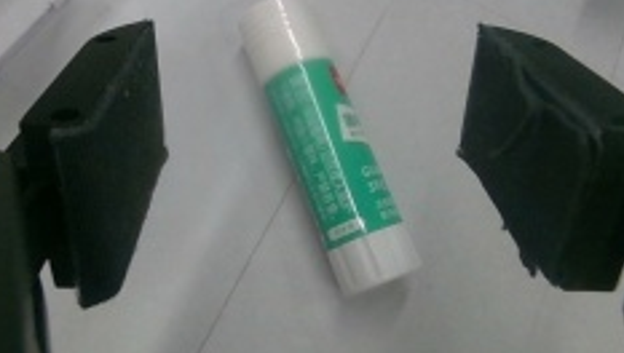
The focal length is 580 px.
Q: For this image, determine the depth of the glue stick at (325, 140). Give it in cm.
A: ~17.5cm
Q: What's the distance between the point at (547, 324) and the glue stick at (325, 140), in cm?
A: ~9.7cm
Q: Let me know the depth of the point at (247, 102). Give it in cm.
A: ~20.0cm
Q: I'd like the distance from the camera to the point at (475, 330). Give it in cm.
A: ~19.4cm
